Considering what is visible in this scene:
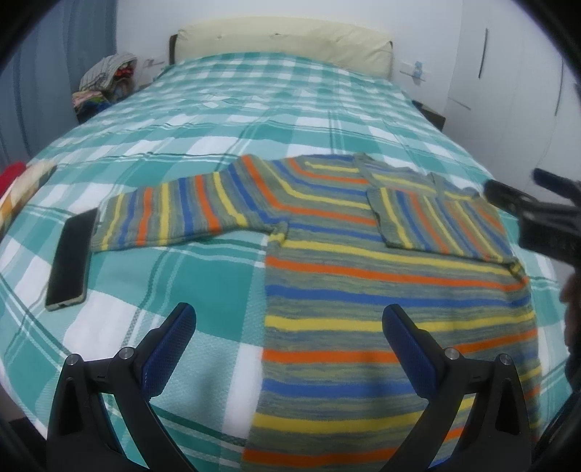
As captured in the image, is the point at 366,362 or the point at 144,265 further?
the point at 144,265

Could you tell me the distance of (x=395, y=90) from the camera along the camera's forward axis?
3.457ft

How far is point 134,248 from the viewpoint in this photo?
203 mm

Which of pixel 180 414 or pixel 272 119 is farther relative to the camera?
pixel 272 119

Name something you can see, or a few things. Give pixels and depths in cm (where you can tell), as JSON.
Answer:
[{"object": "cream pillow", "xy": [283, 40]}, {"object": "teal plaid bed", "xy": [254, 120], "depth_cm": 46.6}, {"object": "small striped sweater", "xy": [381, 291], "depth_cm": 19.1}, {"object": "black phone", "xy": [71, 260]}]

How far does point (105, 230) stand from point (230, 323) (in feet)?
0.683

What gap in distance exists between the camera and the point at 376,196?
286mm

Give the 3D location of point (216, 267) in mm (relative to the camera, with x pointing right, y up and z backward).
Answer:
(-66, -25, -199)

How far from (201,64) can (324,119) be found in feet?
4.246

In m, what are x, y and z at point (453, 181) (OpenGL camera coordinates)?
(0.337, 0.121, -0.355)

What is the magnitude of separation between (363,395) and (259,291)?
119mm

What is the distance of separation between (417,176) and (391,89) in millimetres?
1171

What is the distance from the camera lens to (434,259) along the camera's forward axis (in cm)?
22.1

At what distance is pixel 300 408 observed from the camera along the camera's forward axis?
0.392 feet

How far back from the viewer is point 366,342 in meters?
0.157

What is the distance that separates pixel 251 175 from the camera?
29.0 centimetres

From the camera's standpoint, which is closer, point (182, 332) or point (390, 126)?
point (182, 332)

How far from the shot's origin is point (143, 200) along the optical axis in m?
0.253
